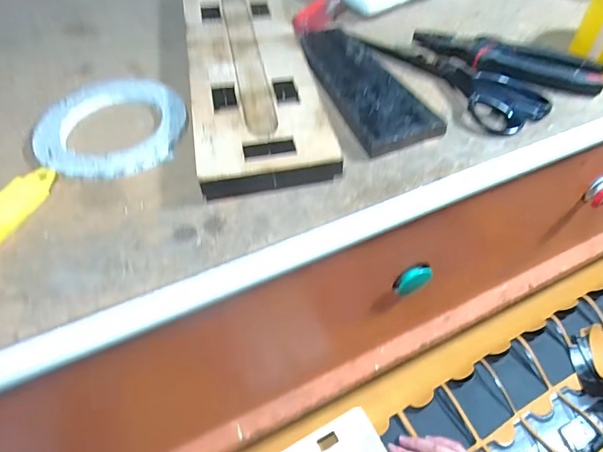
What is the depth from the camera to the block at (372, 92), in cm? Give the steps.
Edge pixels: (301, 34), (416, 143)
True span across the line of sight ≈ 15.6 cm
Span in pixels = √((416 − 301)² + (143 − 34)²) = 158 px
Focal length ≈ 420 px
Distance from the camera = focal length × true span / span in pixels = 420 × 15.6 / 158 = 41.5 cm
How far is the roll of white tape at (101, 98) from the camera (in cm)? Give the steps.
Edge pixels: (31, 144), (187, 115)
True span across the line of sight ≈ 14.0 cm
Span in pixels = √((187 − 31)² + (144 − 115)²) = 159 px
Distance from the camera = focal length × true span / span in pixels = 420 × 14.0 / 159 = 37.0 cm
